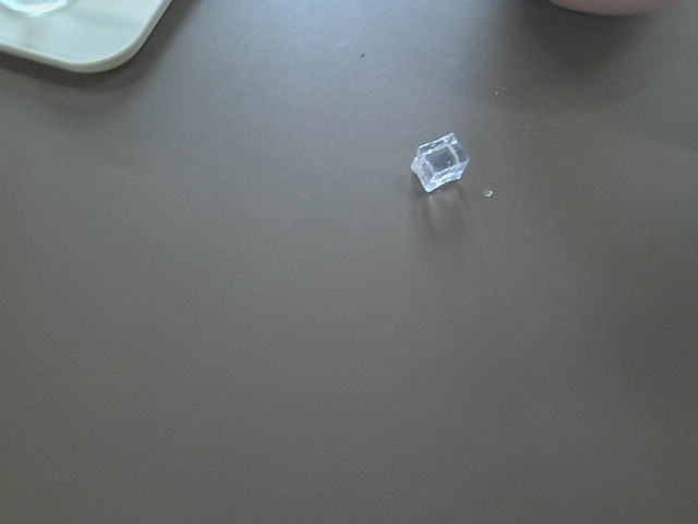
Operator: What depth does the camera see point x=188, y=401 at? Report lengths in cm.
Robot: The depth is 25.7 cm.
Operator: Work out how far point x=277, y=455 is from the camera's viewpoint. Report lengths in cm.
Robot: Somewhere near 25.0 cm.
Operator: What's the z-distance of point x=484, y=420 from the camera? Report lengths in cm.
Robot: Close to 26.0 cm.
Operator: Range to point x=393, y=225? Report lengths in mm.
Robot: About 299 mm.
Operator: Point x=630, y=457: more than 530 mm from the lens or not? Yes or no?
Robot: No
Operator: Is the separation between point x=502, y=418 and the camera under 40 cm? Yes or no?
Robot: Yes
